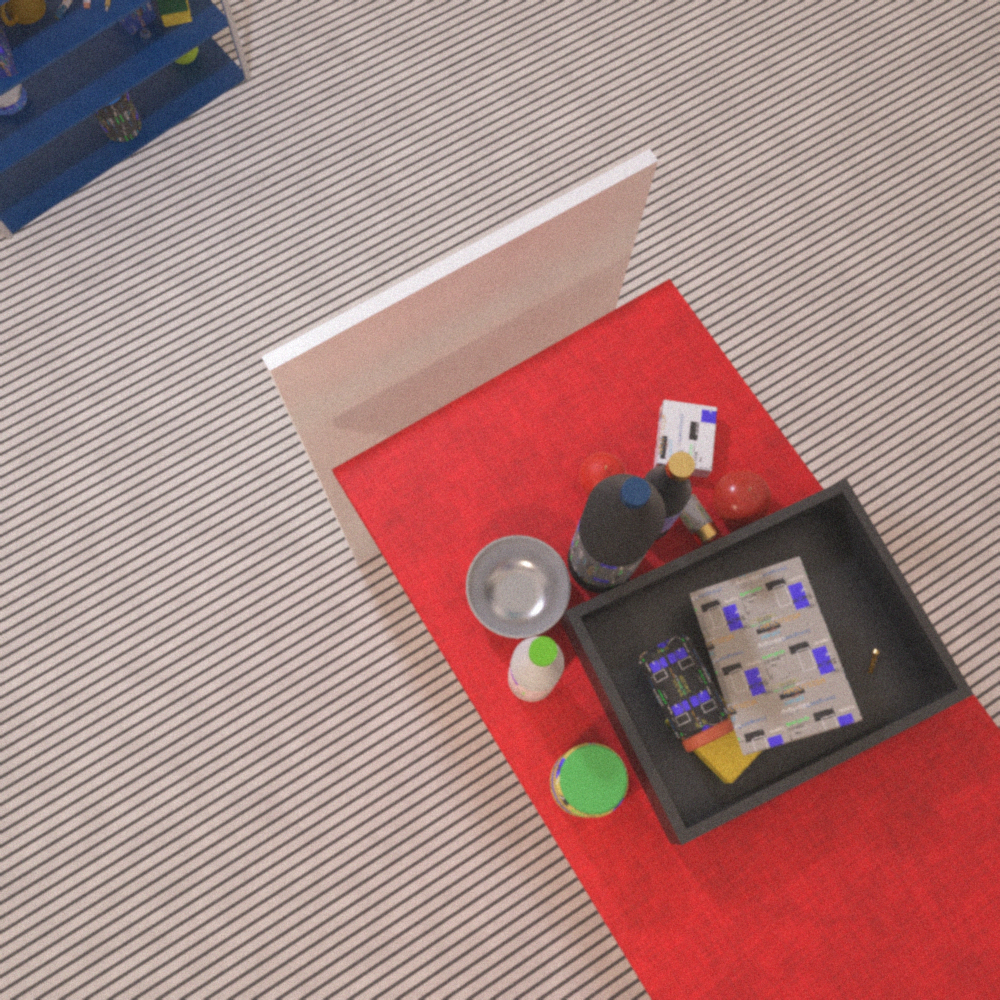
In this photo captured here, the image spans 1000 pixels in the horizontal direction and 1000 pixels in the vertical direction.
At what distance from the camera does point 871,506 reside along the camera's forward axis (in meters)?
2.317

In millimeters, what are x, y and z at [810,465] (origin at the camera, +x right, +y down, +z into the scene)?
(687, -76, 2341)

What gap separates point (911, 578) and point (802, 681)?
46.17 inches

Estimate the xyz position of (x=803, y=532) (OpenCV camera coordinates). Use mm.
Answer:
(401, 43, 1397)

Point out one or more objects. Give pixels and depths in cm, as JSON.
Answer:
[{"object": "box", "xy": [686, 434], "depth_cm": 140.2}, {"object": "bowl", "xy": [518, 586], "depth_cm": 136.6}]

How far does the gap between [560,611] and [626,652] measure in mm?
104

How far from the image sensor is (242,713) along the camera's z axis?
2.157m

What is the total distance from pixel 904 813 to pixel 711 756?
0.256m

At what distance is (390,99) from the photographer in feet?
8.472

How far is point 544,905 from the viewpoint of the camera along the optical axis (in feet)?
6.783

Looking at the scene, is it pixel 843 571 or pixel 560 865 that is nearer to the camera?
pixel 843 571

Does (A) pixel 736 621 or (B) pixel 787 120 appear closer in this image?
(A) pixel 736 621

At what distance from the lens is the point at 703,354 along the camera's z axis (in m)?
1.470

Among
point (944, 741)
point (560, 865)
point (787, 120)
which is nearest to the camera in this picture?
point (944, 741)

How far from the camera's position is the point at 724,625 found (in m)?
1.282

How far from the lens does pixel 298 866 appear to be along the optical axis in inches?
81.74

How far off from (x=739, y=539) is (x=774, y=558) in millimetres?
96

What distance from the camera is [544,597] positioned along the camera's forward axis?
1.361 m
